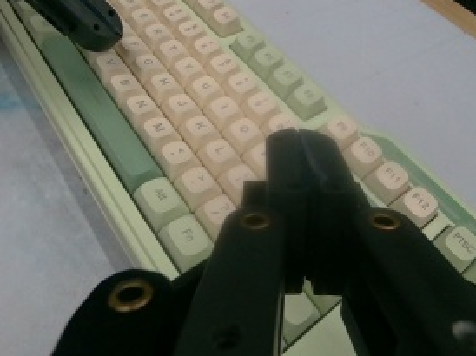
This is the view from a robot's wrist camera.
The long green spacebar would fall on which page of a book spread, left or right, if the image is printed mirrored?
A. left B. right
B
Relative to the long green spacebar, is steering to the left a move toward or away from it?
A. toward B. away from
A
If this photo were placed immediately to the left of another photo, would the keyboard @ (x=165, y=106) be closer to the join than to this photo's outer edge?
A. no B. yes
A
